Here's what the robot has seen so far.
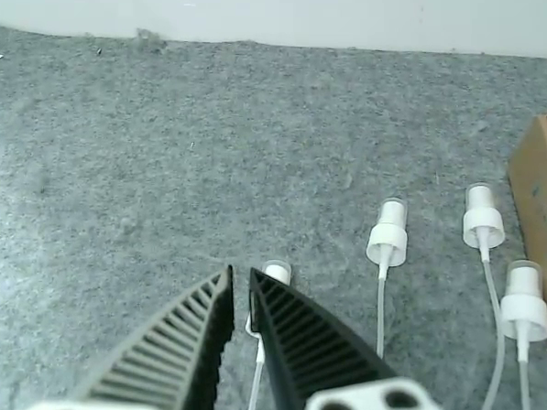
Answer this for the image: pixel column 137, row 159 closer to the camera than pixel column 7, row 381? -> no
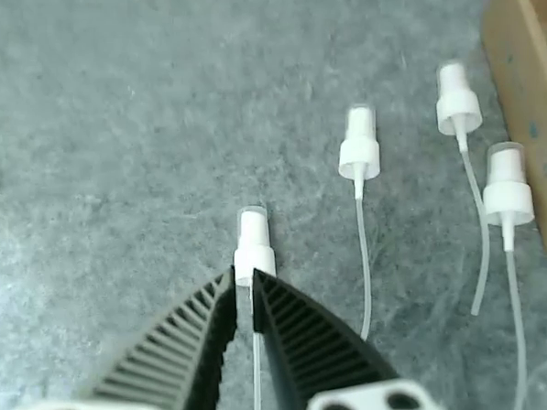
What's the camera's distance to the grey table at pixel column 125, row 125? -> 30.6 cm
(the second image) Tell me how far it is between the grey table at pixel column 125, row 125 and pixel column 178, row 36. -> 9.5 cm
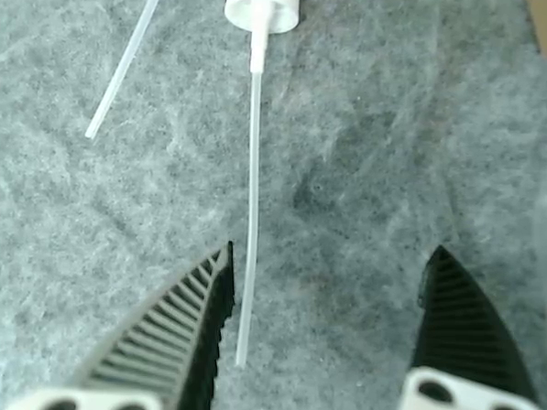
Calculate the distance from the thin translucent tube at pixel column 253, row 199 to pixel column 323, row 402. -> 6.7 cm
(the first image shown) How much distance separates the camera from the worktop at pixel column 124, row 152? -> 37.6 cm
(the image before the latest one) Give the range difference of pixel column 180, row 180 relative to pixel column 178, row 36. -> -6.7 cm
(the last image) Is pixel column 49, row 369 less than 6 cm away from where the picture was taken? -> no
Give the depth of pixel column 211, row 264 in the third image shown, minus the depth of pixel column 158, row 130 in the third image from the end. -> -28.4 cm
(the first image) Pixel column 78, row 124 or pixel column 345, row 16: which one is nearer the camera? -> pixel column 78, row 124
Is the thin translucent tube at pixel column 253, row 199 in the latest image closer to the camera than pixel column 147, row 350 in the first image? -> no
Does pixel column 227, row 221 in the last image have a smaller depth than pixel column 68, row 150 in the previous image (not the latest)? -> yes
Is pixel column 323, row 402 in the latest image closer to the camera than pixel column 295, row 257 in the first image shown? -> yes
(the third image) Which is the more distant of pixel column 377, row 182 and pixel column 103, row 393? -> pixel column 377, row 182
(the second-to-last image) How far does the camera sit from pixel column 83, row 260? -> 26.6 cm
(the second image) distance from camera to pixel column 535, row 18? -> 24.6 cm
